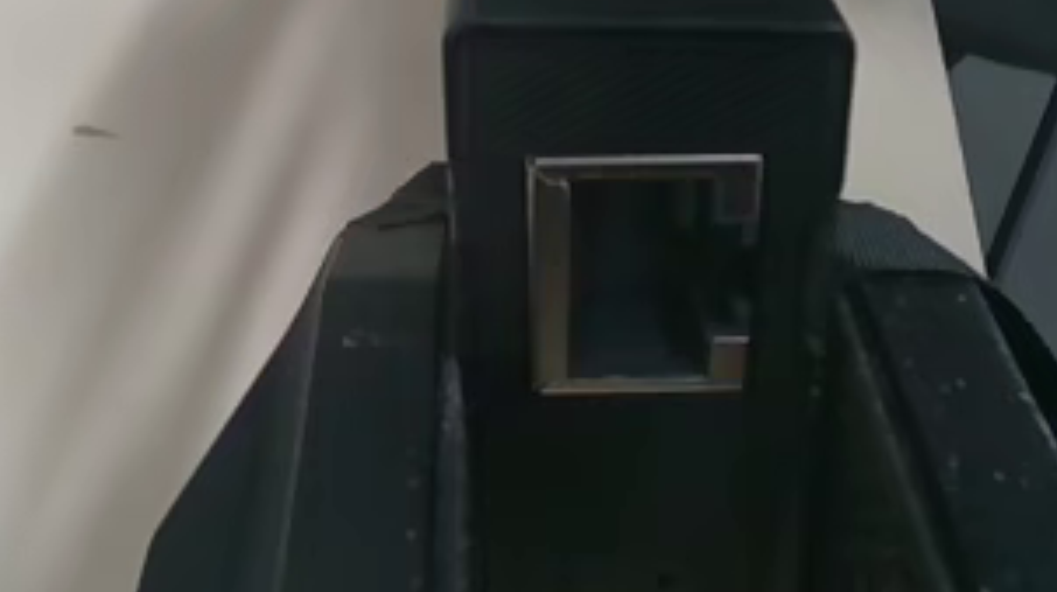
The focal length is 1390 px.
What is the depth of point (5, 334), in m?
0.183
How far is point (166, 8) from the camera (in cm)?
24.9
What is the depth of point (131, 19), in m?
0.244
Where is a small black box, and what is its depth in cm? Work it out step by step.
Pixel: (649, 54)
Edges: (456, 306), (813, 306)
Apparent size = 813 − 456 = 357 px
Actual size ≈ 1.9 cm
Distance = focal length × actual size ÷ apparent size = 1390 × 1.9 ÷ 357 = 7.4 cm
